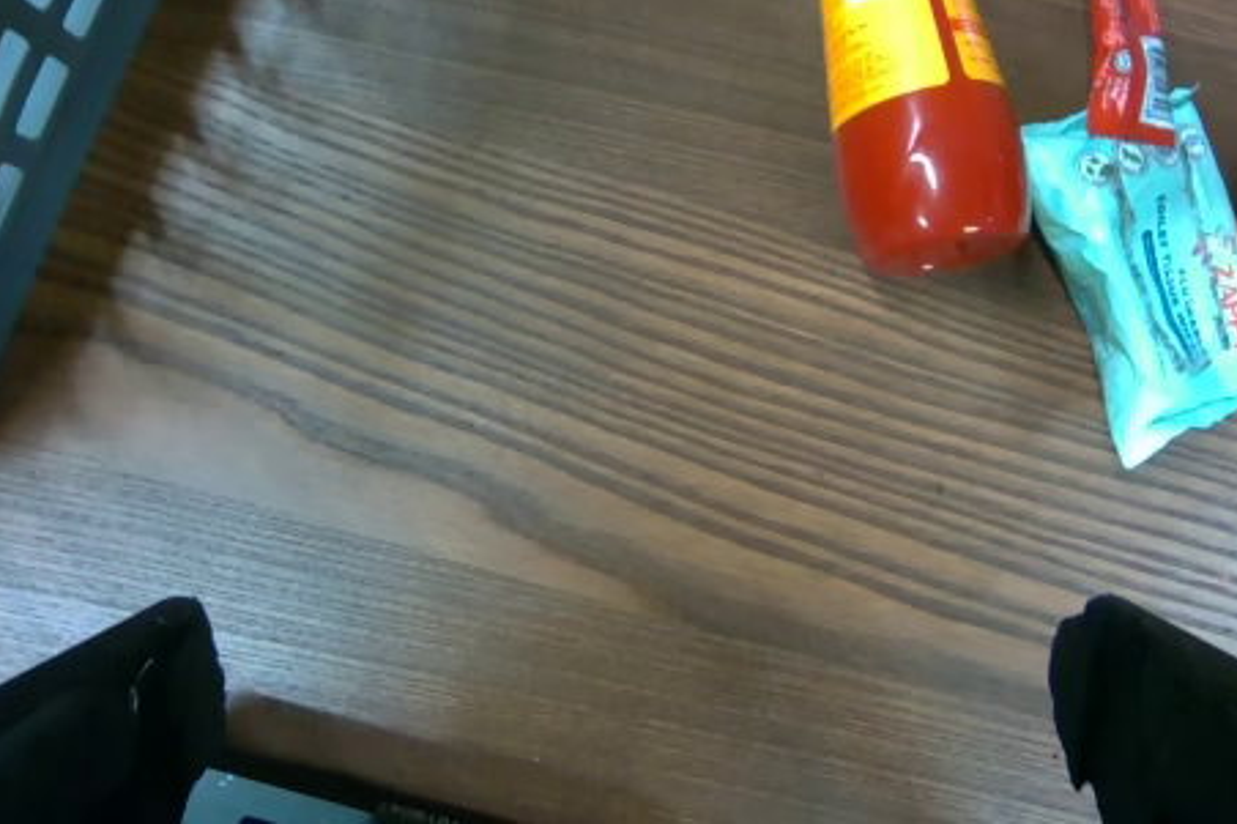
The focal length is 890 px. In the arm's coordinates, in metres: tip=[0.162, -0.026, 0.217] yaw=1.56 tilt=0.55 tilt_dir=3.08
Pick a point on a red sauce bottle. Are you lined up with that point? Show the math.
Red sauce bottle: pixel (931, 162)
Spot straight below the gripper: (622, 484)
Error right in the image ≈ 0.097 m
Error up in the image ≈ 0.106 m
Image right, in the arm's axes = (cos(yaw), sin(yaw)) = (cos(1.56), sin(1.56)) = (0.011, 1.000)
Image up, in the arm's axes = (-sin(yaw), cos(yaw)) = (-1.000, 0.011)
Move = error right × image right + error up × image up = 0.097 × (0.011, 1.000) + 0.106 × (-1.000, 0.011) = (-0.105, 0.098) m
Goal = tip + move = (0.162, -0.026) + (-0.105, 0.098) = (0.057, 0.072) m
Distance to move = √((-0.105)² + 0.098²) = 0.144 m
Lined up (within 0.02 m)? 0.144 ≥ 0.02, so no
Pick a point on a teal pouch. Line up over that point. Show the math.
Teal pouch: pixel (1131, 206)
Spot straight below the gripper: (622, 484)
Error right in the image ≈ 0.178 m
Error up in the image ≈ 0.100 m
Image right, in the arm's axes = (cos(yaw), sin(yaw)) = (cos(1.56), sin(1.56)) = (0.011, 1.000)
Image up, in the arm's axes = (-sin(yaw), cos(yaw)) = (-1.000, 0.011)
Move = error right × image right + error up × image up = 0.178 × (0.011, 1.000) + 0.100 × (-1.000, 0.011) = (-0.098, 0.179) m
Goal = tip + move = (0.162, -0.026) + (-0.098, 0.179) = (0.064, 0.153) m
Distance to move = √((-0.098)² + 0.179²) = 0.204 m
Already lined up (within 0.02 m)? 0.204 ≥ 0.02, so no
